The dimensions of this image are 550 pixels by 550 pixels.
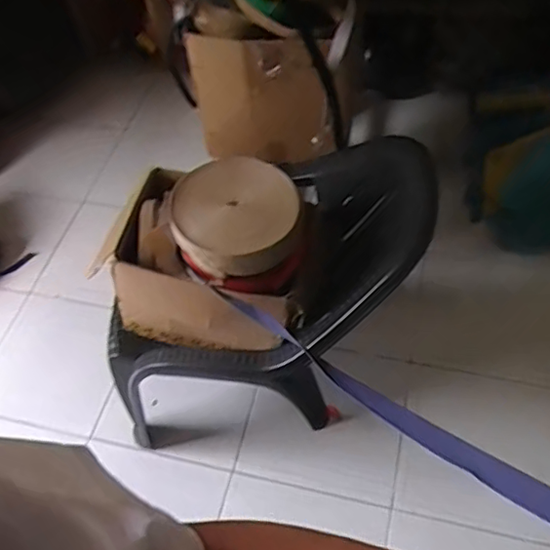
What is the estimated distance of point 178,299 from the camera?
1155mm

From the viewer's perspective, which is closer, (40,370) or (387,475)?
(387,475)

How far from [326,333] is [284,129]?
597 mm

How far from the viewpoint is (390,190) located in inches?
46.81

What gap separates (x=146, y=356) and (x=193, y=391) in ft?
1.159

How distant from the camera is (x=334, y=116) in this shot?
1.254 meters

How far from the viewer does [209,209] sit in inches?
40.87

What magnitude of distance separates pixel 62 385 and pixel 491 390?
47.75 inches

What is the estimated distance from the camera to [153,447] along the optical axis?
152.0cm

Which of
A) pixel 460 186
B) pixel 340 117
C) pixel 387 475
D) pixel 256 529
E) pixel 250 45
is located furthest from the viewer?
pixel 460 186

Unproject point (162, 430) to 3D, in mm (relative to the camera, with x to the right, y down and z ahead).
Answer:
(-300, 414, 1529)

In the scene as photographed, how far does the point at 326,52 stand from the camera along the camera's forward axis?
3.776 feet

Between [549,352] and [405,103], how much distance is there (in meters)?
1.116

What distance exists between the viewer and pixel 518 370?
1520 millimetres

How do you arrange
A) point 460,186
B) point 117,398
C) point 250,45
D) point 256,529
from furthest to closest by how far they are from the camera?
point 460,186 > point 117,398 > point 250,45 > point 256,529

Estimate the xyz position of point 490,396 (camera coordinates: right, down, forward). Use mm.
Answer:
(572, 323, 1529)

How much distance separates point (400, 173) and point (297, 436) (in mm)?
720

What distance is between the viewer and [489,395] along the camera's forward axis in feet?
5.021

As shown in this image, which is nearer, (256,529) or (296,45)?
(256,529)

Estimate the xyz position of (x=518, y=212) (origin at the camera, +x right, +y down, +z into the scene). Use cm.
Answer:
(65.7, -17.0, 155.3)

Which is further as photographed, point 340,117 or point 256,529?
point 340,117

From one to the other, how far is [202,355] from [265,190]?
1.140 ft

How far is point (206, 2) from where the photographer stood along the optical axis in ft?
4.021
